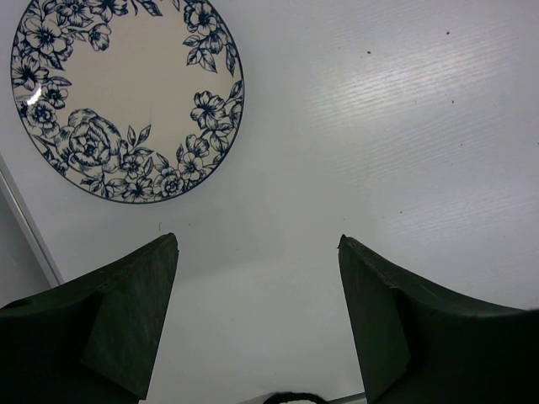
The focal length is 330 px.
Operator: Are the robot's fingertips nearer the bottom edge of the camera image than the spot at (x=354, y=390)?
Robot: No.
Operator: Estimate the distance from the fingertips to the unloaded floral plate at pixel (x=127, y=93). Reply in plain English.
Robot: The gap from the gripper tips to the unloaded floral plate is around 25.2 centimeters.
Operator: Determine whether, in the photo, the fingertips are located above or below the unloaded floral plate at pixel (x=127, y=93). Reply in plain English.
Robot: The fingertips appear below the unloaded floral plate at pixel (x=127, y=93) in the photo.
